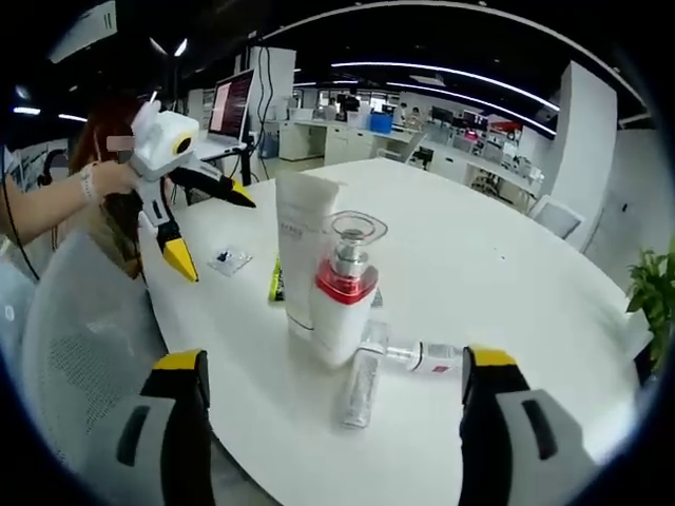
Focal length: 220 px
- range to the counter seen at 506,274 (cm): 37.5
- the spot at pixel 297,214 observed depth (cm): 16.2
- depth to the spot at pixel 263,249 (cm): 38.6
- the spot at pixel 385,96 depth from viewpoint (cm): 471.6
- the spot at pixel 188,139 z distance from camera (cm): 18.0
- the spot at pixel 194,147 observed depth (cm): 20.8
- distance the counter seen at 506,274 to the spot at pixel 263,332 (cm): 47.9
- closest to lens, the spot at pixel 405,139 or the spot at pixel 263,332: spot at pixel 263,332
